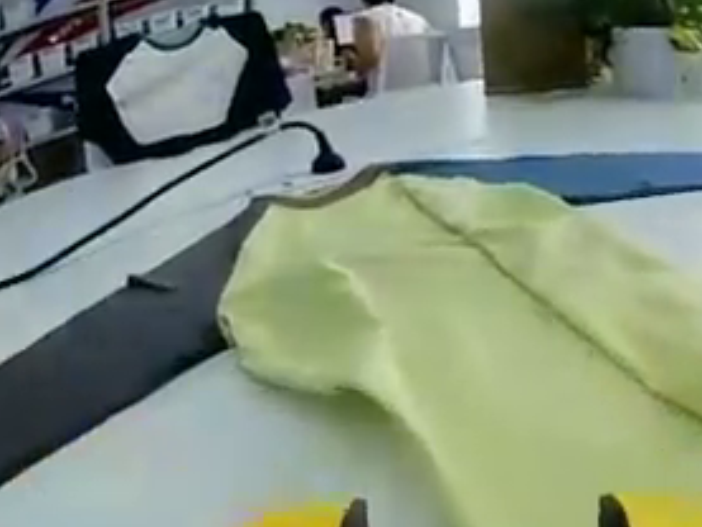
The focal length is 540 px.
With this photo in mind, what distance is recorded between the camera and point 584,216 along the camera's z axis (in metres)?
0.314

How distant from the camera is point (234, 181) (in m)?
0.617

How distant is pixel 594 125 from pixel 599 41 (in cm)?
38.4

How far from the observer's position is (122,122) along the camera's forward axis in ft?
3.367

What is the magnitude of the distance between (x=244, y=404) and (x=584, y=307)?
16.0 centimetres

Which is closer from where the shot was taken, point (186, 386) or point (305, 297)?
point (186, 386)

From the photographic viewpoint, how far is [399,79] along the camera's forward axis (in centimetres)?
280.4

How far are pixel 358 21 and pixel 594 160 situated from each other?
8.637ft

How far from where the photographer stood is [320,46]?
10.121 feet

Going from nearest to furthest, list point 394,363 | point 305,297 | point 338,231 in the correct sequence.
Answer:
point 394,363
point 305,297
point 338,231

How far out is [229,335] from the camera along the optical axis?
10.48 inches

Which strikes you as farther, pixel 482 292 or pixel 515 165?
pixel 515 165

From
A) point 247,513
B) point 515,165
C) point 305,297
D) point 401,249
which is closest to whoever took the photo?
point 247,513

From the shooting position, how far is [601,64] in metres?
0.935

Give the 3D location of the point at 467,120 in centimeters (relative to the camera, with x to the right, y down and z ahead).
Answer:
(16.6, -21.2, 75.4)

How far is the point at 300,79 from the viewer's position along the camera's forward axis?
289.0 cm

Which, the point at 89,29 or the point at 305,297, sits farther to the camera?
the point at 89,29

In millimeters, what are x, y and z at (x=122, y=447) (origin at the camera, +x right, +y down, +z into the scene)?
(-103, 76, 207)

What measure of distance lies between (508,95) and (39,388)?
3.092 feet

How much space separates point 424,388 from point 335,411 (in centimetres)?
3.7

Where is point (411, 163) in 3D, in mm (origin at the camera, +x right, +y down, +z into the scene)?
(57, -97, 507)

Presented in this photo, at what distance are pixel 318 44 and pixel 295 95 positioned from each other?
449 mm

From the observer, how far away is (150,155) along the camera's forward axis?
3.317 ft
